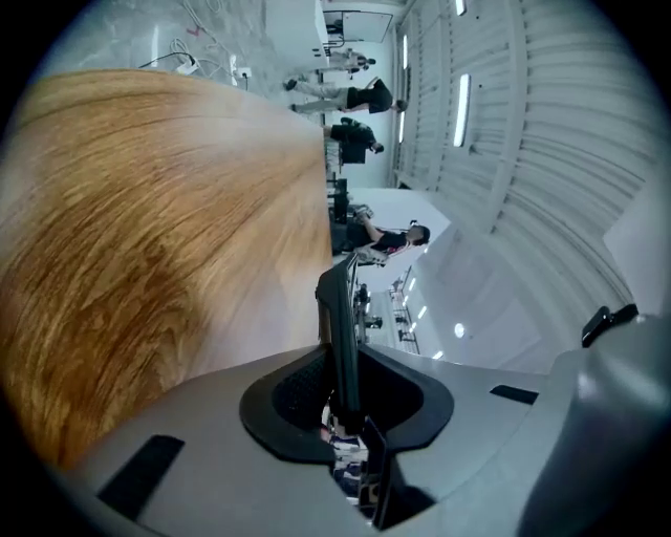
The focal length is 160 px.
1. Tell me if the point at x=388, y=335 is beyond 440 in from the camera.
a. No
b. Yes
a
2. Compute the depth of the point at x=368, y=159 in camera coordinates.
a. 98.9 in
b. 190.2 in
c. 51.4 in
b
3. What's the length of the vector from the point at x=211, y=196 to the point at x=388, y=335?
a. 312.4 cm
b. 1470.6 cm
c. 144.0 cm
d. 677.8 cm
d
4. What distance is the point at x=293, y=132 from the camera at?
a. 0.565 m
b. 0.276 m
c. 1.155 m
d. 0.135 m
b
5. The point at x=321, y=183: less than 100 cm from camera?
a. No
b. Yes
b
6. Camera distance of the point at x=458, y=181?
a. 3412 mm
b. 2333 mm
b
